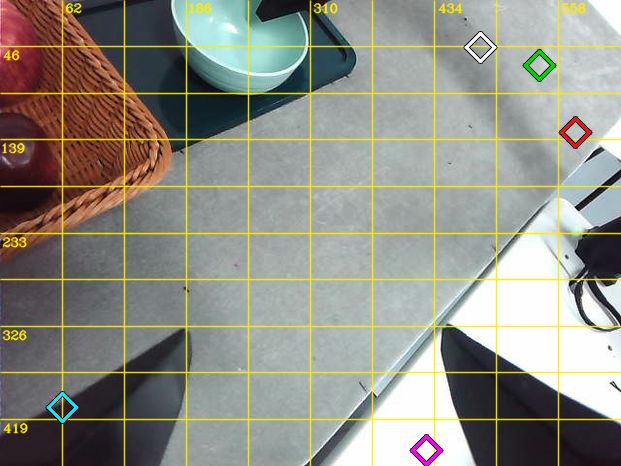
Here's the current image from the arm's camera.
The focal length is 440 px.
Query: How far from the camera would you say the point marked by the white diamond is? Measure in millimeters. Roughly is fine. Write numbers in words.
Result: Six hundred nineteen millimetres.
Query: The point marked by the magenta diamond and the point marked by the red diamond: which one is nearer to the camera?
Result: The point marked by the magenta diamond.
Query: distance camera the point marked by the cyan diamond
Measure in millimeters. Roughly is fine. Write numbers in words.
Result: Eighty-three millimetres.
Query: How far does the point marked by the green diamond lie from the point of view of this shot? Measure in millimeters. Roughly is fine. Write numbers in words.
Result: Six hundred fifty-six millimetres.
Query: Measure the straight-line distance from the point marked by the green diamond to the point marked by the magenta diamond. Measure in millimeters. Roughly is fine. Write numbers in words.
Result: Five hundred seventy-three millimetres.
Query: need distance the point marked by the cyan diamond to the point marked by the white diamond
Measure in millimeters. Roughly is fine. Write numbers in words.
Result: Six hundred seventy millimetres.
